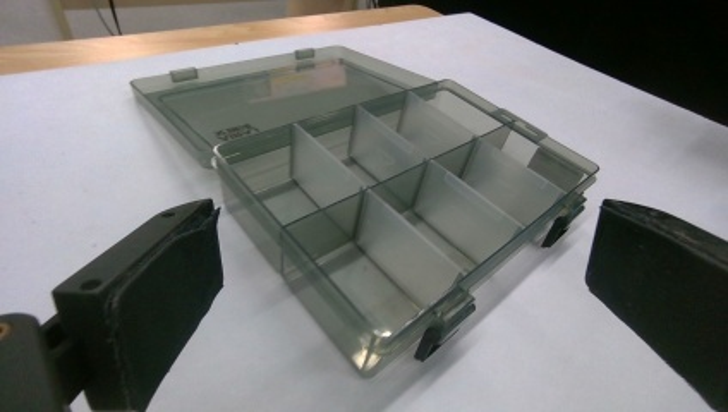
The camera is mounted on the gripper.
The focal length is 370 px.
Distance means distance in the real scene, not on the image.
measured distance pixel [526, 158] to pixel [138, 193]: 10 inches
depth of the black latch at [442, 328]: 6 inches
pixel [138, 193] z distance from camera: 8 inches
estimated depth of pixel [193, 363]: 6 inches
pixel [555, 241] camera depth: 9 inches
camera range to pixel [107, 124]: 10 inches
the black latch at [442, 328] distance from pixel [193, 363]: 4 inches
